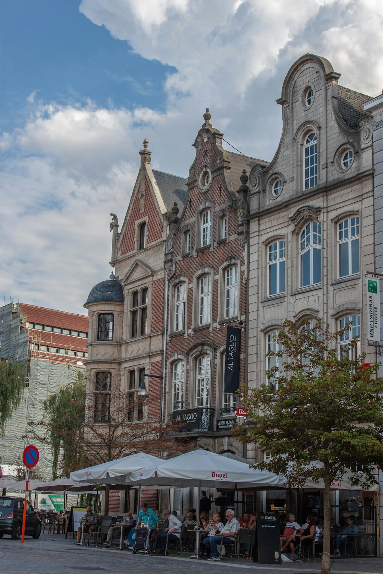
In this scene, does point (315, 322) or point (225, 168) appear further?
point (225, 168)

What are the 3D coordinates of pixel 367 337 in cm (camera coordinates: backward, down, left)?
(-2403, 153, -534)

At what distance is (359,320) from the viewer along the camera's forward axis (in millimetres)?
25797

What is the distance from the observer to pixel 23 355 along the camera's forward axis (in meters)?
70.3

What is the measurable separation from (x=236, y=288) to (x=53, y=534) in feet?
44.7

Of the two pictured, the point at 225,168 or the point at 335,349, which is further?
the point at 225,168

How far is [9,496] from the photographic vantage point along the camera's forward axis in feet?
84.8

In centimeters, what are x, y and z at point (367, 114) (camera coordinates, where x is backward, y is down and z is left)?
(-2705, -588, -603)

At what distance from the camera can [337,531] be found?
23.7 m

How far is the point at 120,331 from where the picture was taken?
40406 millimetres

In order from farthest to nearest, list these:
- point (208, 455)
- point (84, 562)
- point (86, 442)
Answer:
point (86, 442) > point (208, 455) > point (84, 562)

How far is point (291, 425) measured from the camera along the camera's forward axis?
17.9 meters

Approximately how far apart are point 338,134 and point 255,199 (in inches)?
198

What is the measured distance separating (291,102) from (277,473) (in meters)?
16.8

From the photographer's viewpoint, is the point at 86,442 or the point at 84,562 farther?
the point at 86,442

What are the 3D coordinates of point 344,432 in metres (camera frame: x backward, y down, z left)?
(-16.67, 3.08, -3.23)

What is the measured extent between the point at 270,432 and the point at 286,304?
1115 cm

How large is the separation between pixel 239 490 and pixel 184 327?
10.2m

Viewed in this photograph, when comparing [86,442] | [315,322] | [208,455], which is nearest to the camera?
[208,455]

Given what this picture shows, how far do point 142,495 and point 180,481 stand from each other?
44.8 feet

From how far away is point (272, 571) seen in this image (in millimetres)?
17672

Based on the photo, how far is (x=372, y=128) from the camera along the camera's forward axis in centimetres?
2628

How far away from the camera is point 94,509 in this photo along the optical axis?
37781 millimetres
